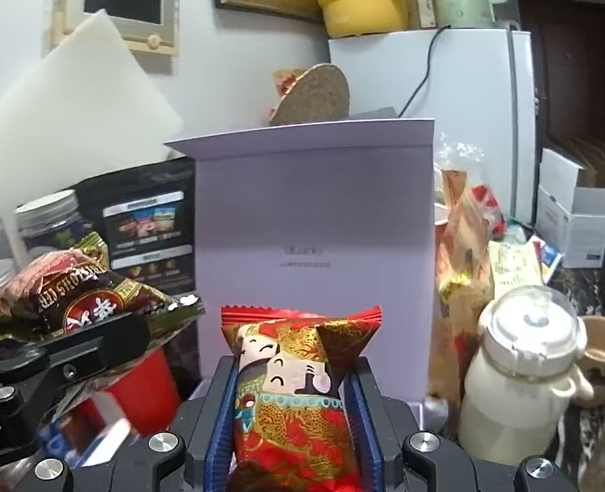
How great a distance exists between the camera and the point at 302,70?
2.578 feet

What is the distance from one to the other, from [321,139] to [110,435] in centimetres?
30.3

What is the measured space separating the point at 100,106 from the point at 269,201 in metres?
0.314

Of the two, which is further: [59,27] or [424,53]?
[424,53]

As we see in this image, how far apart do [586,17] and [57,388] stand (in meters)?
4.038

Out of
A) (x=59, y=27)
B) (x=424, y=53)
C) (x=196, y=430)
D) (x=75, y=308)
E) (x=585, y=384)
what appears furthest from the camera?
(x=424, y=53)

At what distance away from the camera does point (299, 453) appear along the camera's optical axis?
0.269ft

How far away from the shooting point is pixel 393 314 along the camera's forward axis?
1.046 feet

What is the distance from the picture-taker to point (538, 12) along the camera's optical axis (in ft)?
8.440

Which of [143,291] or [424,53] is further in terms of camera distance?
[424,53]

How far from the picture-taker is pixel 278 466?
3.14 inches

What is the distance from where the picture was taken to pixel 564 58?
2.635m

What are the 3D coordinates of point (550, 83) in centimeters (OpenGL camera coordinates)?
(225.8, 150.4, -280.2)

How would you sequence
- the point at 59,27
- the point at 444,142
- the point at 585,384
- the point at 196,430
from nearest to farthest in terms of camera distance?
the point at 196,430 → the point at 585,384 → the point at 59,27 → the point at 444,142

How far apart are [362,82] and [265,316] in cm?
92.0

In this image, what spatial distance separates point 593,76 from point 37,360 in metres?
3.971

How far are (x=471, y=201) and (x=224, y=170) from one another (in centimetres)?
22.3

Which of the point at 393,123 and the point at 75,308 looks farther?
the point at 393,123

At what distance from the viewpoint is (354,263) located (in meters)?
0.328

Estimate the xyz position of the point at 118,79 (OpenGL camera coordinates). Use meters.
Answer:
(-0.262, 0.243, -0.481)

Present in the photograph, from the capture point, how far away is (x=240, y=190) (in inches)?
14.03

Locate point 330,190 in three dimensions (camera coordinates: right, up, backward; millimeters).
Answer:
(24, 47, -332)

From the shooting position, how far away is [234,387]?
0.097 m
